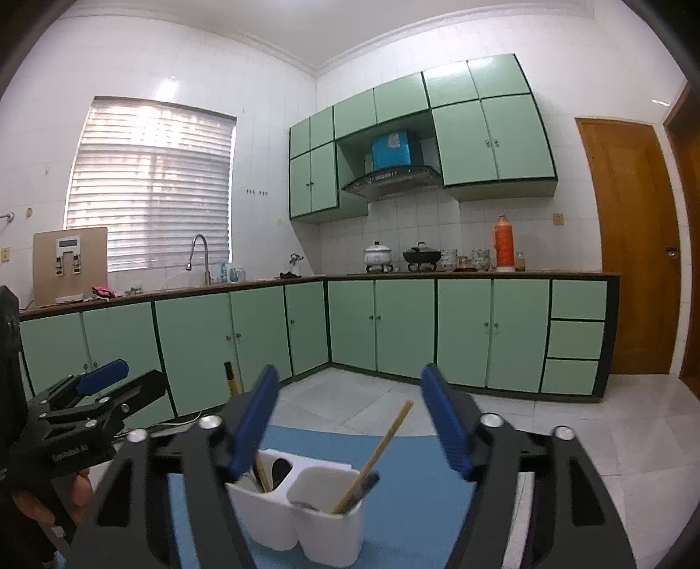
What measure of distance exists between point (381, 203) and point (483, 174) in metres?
1.14

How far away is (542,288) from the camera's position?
1232 mm

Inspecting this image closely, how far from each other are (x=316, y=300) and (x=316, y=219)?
0.94 m

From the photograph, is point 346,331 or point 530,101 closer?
point 530,101

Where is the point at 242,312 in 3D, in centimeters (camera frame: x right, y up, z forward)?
(-67.2, -8.6, 158.7)

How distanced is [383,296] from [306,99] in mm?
2686

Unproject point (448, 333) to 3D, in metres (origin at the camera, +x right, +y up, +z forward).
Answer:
(0.631, -0.226, 1.636)

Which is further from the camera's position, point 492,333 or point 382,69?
point 382,69

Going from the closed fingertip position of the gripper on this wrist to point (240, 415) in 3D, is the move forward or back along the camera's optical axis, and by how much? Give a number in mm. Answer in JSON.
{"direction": "back", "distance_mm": 41}

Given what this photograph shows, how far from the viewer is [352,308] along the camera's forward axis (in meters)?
2.09

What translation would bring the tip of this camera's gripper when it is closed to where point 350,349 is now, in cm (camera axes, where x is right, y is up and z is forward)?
(0.6, -37.3, 202.6)

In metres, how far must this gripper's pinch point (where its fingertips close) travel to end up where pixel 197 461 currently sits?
0.08

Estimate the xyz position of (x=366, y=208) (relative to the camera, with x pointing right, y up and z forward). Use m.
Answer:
(0.165, 0.871, 2.492)

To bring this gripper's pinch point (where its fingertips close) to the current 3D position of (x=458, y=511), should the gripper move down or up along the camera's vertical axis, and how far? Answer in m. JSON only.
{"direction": "down", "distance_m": 0.254}

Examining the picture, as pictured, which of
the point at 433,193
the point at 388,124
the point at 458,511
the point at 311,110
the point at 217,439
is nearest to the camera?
the point at 217,439

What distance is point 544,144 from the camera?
113.0 cm

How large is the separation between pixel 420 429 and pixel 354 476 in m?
1.21

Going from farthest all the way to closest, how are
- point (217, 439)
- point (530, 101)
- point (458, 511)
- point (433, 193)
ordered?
point (433, 193) → point (530, 101) → point (458, 511) → point (217, 439)

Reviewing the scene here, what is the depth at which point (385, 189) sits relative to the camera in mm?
2146

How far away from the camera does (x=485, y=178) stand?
4.689 ft

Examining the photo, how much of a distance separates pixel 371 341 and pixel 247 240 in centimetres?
135.5

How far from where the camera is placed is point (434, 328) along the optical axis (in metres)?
1.69

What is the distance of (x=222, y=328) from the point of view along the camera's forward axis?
57.94 inches

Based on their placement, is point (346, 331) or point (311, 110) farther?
point (311, 110)

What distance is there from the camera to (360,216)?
8.507 ft

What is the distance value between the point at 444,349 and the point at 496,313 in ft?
1.38

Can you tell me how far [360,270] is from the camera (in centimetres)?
265.6
